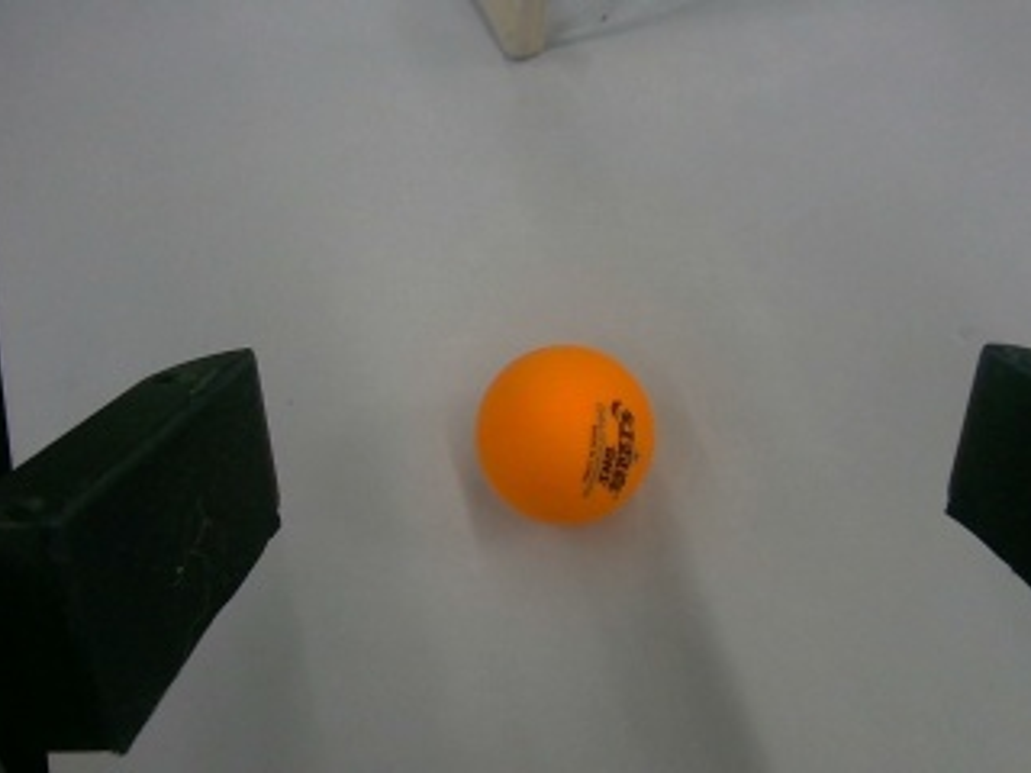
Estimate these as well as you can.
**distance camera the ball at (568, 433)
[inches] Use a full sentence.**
Looking through the camera, the ball at (568, 433) is about 5.6 in away.

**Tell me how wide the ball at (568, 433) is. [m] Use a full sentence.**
The estimated width of the ball at (568, 433) is 0.038 m.

